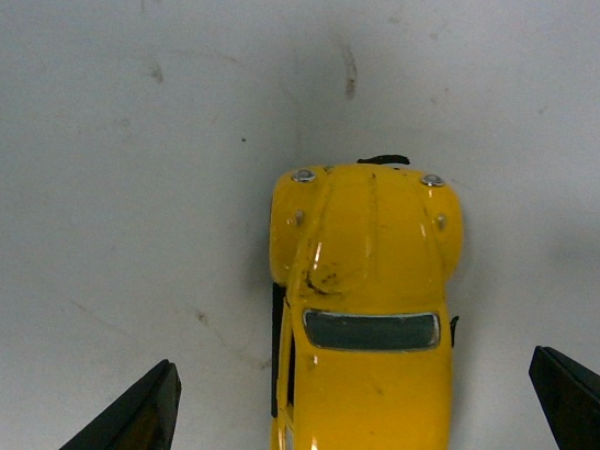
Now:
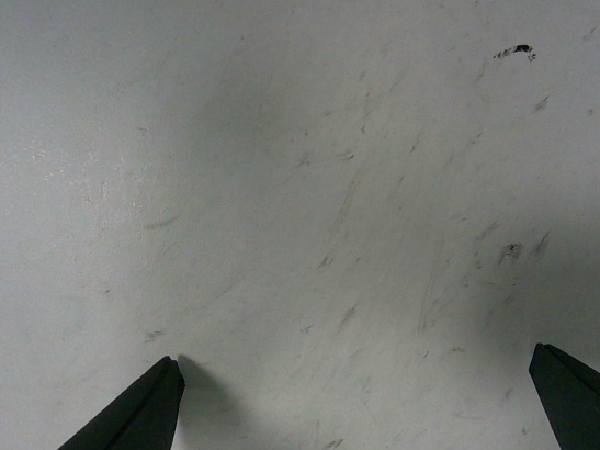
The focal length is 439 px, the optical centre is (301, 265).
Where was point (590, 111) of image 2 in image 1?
out of view
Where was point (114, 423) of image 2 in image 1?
on the gripper
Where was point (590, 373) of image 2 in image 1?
on the gripper
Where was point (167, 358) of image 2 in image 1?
on the gripper
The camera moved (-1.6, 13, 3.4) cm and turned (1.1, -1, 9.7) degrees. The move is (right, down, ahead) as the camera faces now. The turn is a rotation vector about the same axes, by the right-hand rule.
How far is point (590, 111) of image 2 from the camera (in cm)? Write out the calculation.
Same point in image 1: out of view, so can't triangulate
Depth by eye ≈ 10.2 cm
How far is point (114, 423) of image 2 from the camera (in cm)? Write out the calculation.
Same point in image 1: it moves with the camera, so can't triangulate
Depth by eye ≈ 7.6 cm
